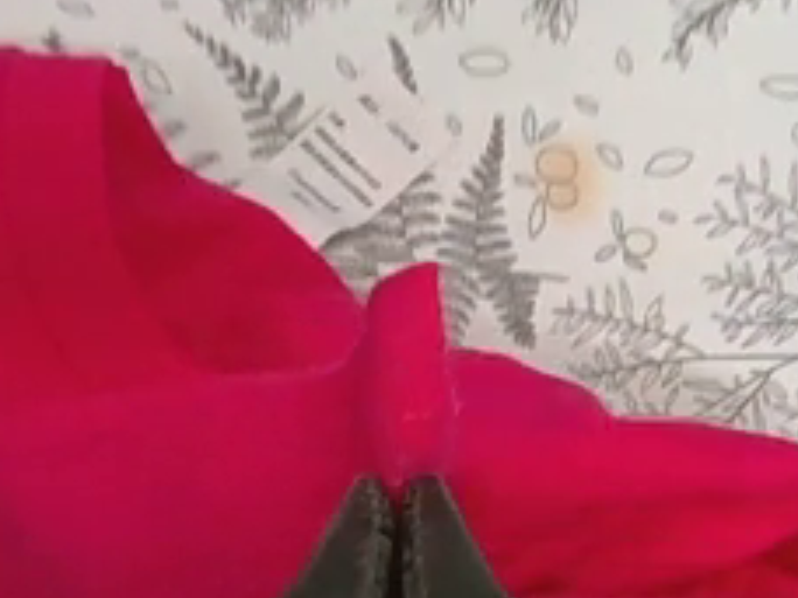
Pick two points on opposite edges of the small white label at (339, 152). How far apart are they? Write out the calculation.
Real size: about 2.4 cm
Edge pixels: (309, 119), (387, 204)
Size in the image = sqrt((387 - 309)^2 + (204 - 119)^2) = 115 px
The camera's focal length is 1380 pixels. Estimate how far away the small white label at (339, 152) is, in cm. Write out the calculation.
Depth = focal length * real size / size in the image = 1380 * 2.4 / 115 = 28.8 cm
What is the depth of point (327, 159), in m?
0.290
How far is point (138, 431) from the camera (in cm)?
20.4
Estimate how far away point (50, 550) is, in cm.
21.1
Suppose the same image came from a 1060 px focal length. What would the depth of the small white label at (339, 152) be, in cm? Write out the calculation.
Depth = focal length * real size / size in the image = 1060 * 2.4 / 115 = 22.1 cm
